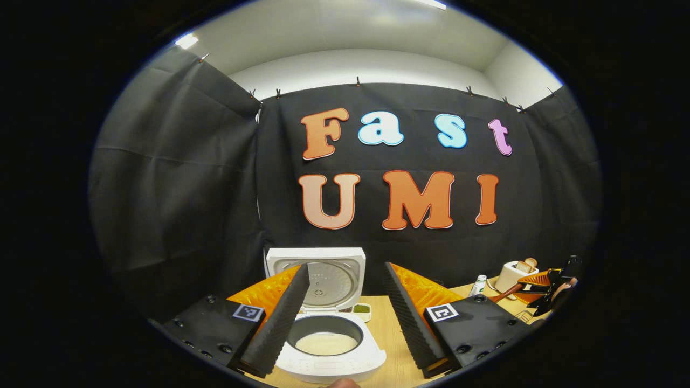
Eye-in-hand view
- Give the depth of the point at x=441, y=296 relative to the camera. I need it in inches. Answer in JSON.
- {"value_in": 3.2}
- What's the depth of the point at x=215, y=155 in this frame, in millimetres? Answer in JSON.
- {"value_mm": 571}
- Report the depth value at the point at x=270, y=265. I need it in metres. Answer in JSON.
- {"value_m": 0.316}
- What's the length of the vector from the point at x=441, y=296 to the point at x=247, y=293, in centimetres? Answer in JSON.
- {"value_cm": 12.9}
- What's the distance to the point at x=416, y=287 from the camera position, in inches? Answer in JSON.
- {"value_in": 3.9}
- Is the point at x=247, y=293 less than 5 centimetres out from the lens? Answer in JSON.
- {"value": false}
